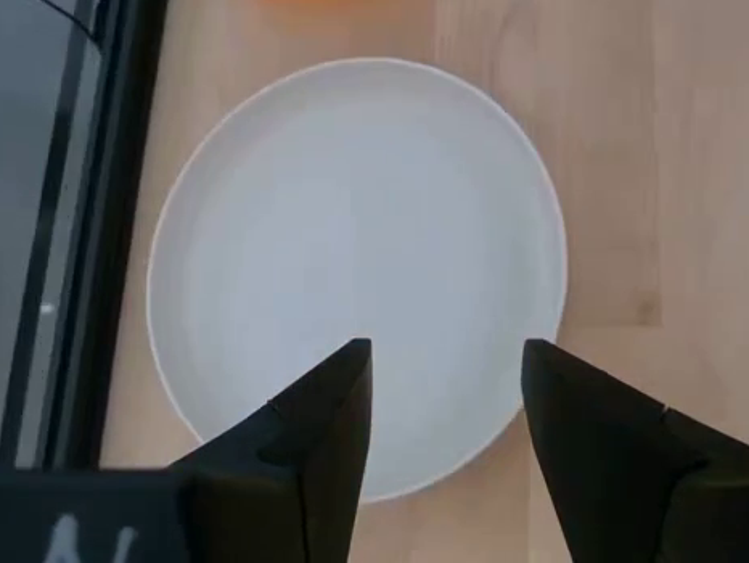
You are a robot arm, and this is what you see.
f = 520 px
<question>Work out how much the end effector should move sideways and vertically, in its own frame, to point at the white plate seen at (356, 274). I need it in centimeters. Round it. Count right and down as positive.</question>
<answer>(-3, 2)</answer>
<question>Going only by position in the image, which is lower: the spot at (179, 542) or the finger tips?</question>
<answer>the spot at (179, 542)</answer>
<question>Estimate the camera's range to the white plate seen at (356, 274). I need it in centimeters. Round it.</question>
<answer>23</answer>
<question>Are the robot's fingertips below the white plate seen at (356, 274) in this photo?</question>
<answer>yes</answer>
